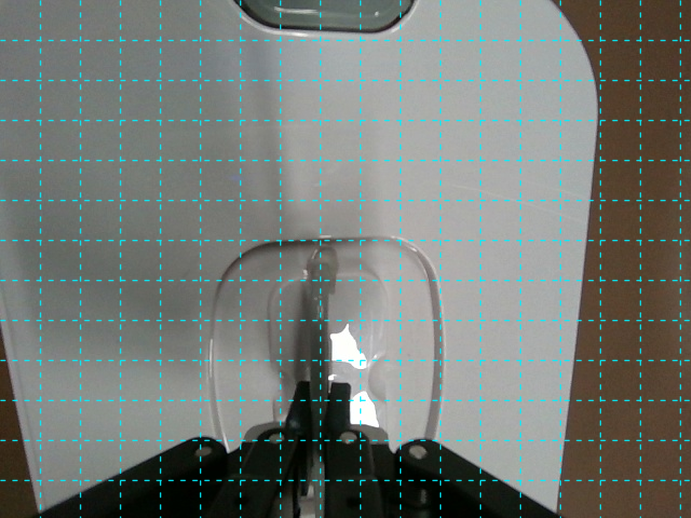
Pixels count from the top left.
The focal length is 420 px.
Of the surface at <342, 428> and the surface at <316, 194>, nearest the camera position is the surface at <342, 428>.
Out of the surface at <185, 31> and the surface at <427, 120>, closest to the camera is the surface at <185, 31>.
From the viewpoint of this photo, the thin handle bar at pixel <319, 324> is 16.6 centimetres away.
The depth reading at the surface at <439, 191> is 16.7 centimetres.
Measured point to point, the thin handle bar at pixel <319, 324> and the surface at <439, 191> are 7.2 centimetres apart.
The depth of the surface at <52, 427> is 15.5 centimetres.
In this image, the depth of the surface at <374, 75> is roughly 14.7 centimetres.
